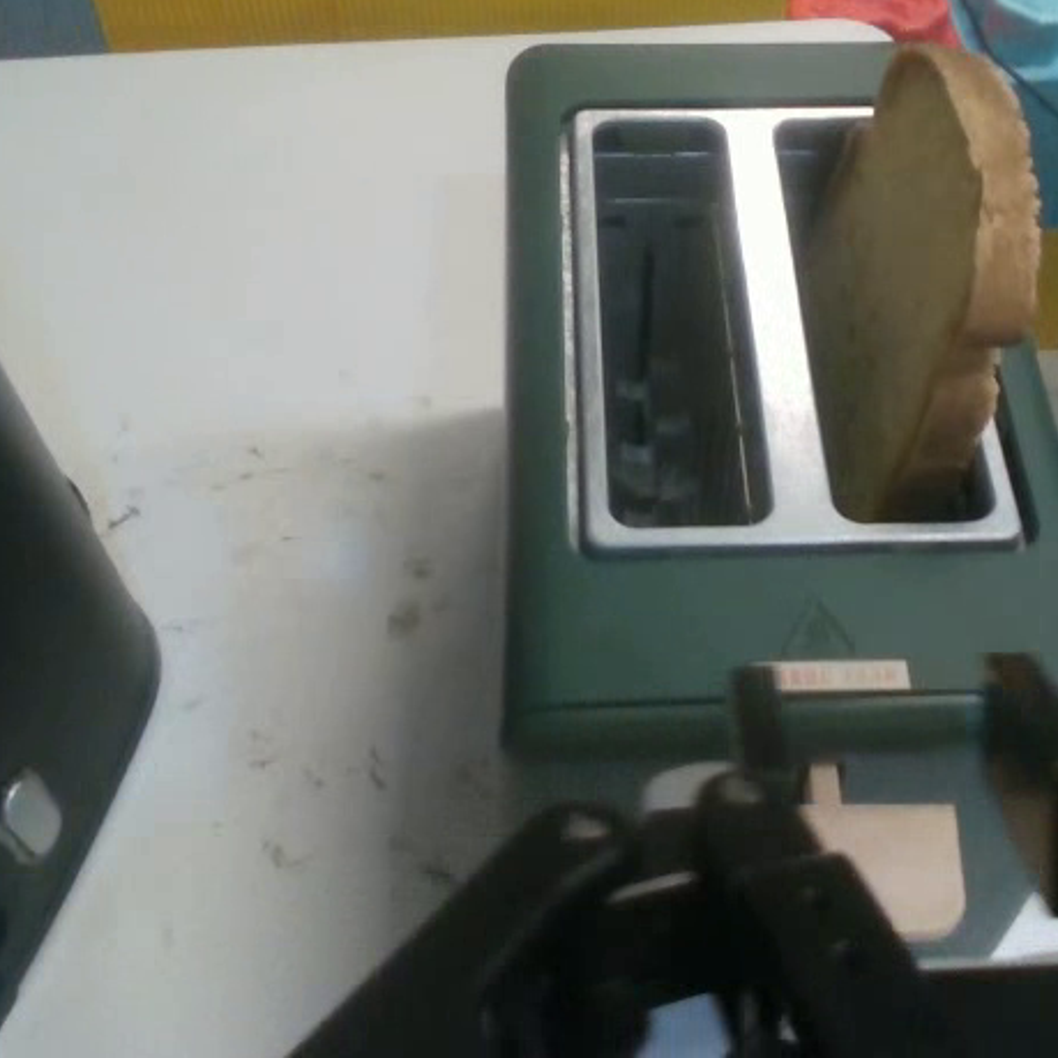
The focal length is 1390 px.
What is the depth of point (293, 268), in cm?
55.5
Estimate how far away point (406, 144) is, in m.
0.602
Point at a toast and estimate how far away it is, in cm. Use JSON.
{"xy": [934, 250], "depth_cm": 30.4}
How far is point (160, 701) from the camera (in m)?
0.438
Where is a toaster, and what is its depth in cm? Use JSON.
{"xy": [586, 644], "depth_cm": 27.4}
